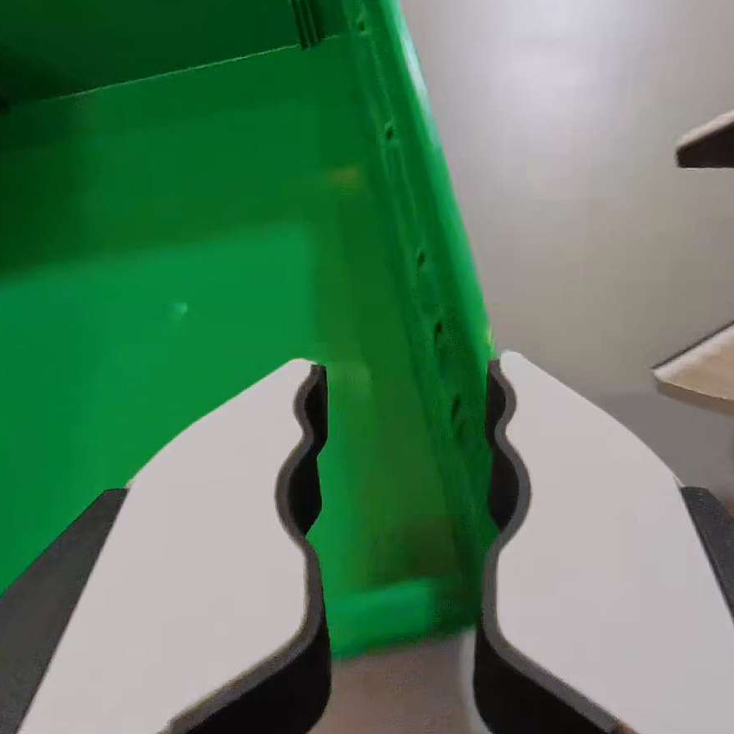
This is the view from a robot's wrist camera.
| pixel (121,303) depth | 11.5 inches |
| nearer the camera, the empty green plastic bin near (94,178) or pixel (403,181) | Pixel (403,181) |
| measured depth of pixel (602,16) | 12.8 inches |
| lens-to-pixel (663,236) distance | 10.8 inches |
| est. distance the empty green plastic bin near (94,178) to pixel (403,181) | 6.8 inches |
| farther of pixel (157,521) and pixel (636,262) | Pixel (636,262) |
